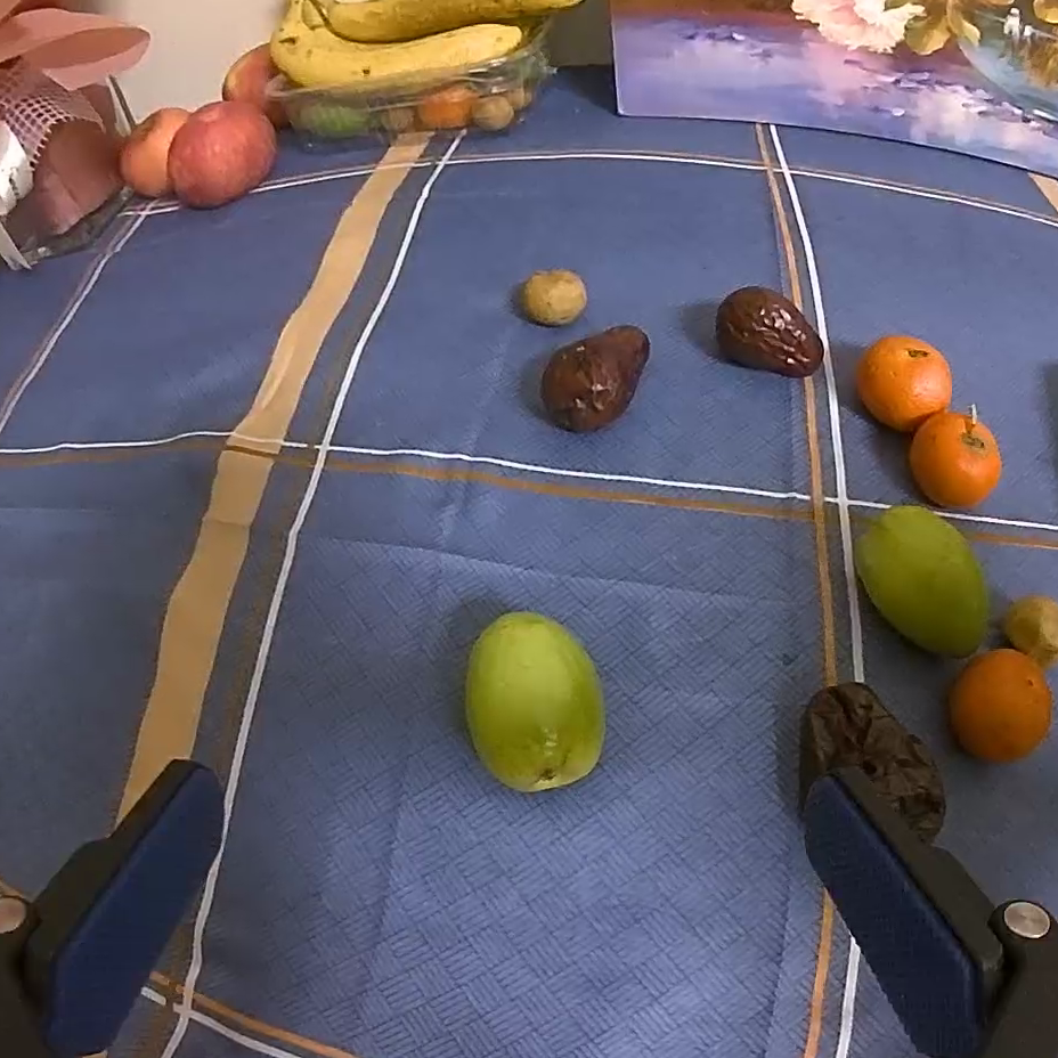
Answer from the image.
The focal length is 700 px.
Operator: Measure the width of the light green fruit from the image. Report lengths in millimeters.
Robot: 37 mm
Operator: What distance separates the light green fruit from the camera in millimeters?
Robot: 176 mm
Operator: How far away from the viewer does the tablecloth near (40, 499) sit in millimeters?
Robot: 287 mm
